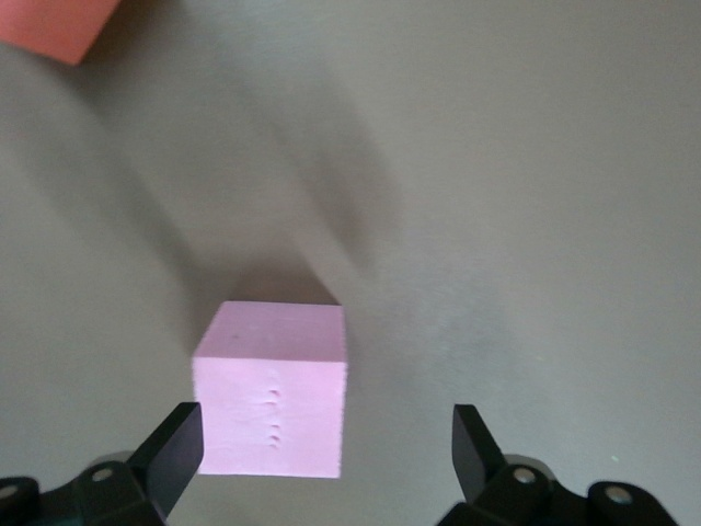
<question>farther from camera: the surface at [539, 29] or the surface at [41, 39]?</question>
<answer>the surface at [539, 29]</answer>
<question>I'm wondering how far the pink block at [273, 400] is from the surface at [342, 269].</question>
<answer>My estimate is 3.0 in.</answer>
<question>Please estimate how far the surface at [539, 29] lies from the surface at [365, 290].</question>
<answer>5.9 in</answer>
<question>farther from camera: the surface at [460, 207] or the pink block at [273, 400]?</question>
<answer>The farther one is the surface at [460, 207].</answer>
